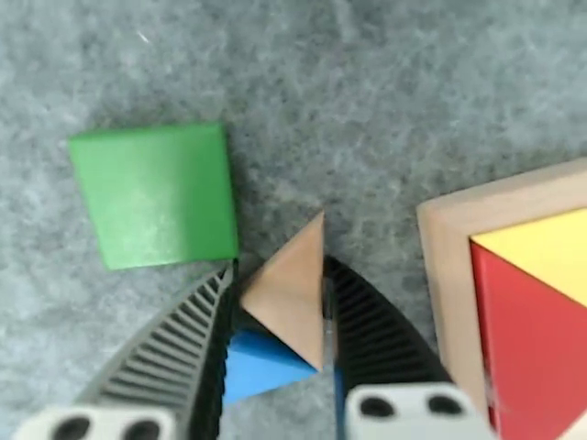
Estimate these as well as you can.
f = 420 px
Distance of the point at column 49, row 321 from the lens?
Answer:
about 0.122 metres
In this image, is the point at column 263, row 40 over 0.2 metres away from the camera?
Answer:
nope
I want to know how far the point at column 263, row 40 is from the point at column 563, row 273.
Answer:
about 0.096 metres
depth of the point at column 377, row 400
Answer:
about 0.075 metres
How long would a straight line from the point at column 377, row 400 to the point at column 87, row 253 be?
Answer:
about 0.084 metres
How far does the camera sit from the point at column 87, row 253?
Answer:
about 0.115 metres
